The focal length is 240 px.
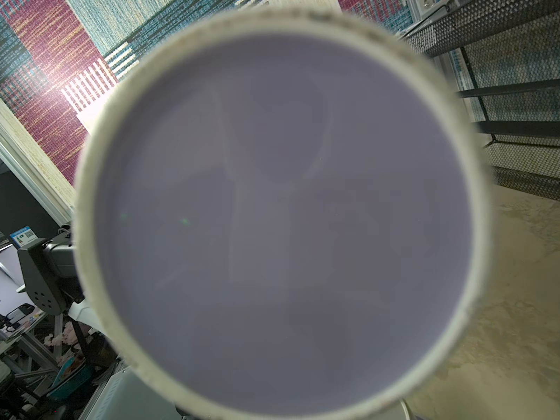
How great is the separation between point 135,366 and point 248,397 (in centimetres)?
3.0

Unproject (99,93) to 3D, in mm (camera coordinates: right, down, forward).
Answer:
(-447, -269, 549)

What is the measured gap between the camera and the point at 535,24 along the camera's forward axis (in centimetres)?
41.7

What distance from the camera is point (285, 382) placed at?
64 millimetres

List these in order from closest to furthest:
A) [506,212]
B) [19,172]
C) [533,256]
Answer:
[533,256] < [506,212] < [19,172]

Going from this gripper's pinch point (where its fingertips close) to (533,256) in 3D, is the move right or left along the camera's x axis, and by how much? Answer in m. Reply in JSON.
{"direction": "right", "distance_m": 0.416}

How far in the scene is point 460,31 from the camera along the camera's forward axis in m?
0.38

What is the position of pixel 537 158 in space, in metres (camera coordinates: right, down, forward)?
(0.508, -0.096, 0.508)

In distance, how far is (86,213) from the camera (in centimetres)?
6.1

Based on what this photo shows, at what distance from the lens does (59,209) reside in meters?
0.60

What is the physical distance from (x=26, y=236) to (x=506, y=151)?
126.9cm

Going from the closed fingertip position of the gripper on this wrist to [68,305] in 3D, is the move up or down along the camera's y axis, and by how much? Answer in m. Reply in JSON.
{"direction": "down", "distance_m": 0.077}

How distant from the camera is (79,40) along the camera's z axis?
512 millimetres

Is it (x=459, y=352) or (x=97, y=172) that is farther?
(x=459, y=352)

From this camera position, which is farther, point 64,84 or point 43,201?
point 43,201

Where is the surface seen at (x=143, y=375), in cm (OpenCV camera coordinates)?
(-3.5, 4.0, 5.8)

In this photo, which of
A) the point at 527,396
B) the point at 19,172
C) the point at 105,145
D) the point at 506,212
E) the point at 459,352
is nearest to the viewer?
the point at 105,145

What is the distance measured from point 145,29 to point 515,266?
0.85 metres

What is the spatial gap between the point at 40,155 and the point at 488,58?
1060mm

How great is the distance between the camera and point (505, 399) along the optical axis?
298 millimetres

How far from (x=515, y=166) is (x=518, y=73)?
0.586 ft

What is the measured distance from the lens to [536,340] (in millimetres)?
328

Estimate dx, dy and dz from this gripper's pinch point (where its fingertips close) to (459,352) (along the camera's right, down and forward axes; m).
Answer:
(0.261, 0.140, 0.263)

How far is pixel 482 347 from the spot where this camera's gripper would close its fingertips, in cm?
40.2

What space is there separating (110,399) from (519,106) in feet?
3.99

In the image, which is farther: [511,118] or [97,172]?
[511,118]

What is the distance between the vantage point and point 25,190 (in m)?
0.60
